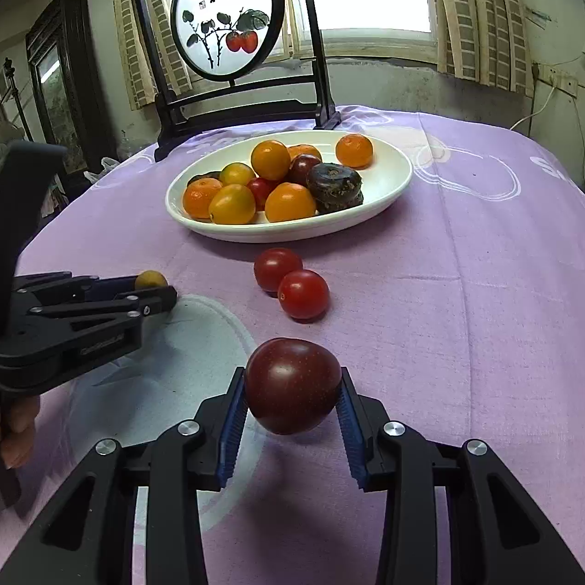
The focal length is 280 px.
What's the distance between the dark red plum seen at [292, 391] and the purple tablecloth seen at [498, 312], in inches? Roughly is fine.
6 in or so.
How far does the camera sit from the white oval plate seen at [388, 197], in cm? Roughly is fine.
Around 19 cm.
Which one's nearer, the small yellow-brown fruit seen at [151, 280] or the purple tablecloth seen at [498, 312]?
The purple tablecloth is nearer the lens.
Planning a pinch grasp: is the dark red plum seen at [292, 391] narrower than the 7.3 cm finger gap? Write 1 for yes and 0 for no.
1
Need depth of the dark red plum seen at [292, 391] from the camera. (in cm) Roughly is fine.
The camera is 9 cm from the dark red plum seen at [292, 391].
